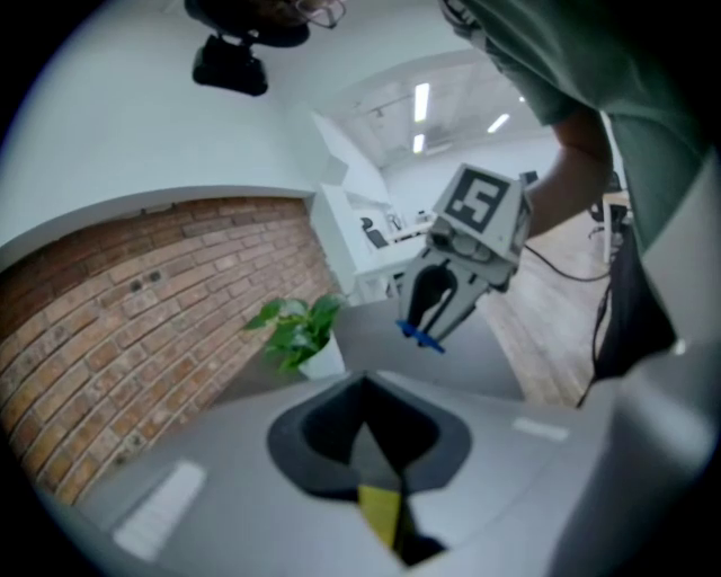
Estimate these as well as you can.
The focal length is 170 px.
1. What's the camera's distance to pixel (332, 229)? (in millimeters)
Roughly 1173 mm from the viewpoint.
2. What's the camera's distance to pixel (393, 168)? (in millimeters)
Roughly 4794 mm from the viewpoint.
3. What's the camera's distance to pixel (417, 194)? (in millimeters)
Roughly 4909 mm from the viewpoint.
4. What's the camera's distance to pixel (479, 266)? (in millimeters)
Roughly 146 mm from the viewpoint.
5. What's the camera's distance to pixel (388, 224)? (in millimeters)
Roughly 4086 mm from the viewpoint.
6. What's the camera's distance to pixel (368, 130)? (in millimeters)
Roughly 2828 mm from the viewpoint.
